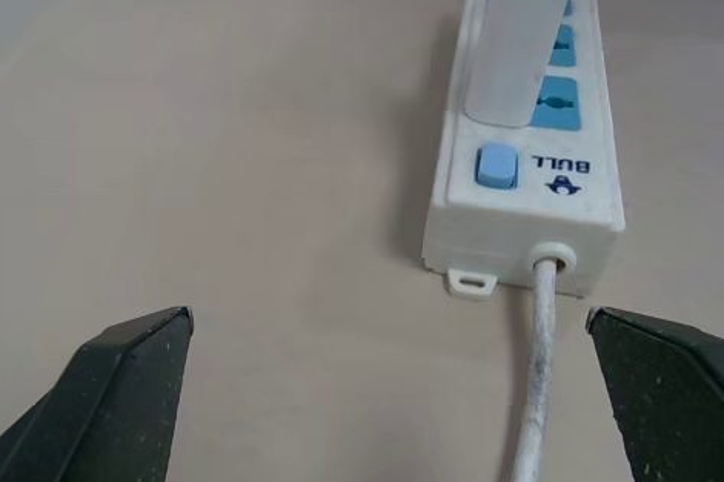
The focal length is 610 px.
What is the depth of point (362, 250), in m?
0.186
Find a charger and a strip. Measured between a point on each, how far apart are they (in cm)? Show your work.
Charger: pixel (518, 36), depth ≈ 16.4 cm
Strip: pixel (523, 145), depth ≈ 18.0 cm
Difference in the image plane ≈ 2.7 cm
Depth difference = 18.0 - 16.4 = 1.6 cm
Distance = √(difference in the image plane² + depth difference²) = √(2.7² + 1.6²) = 3.1 cm
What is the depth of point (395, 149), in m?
0.213
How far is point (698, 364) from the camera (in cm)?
7.3
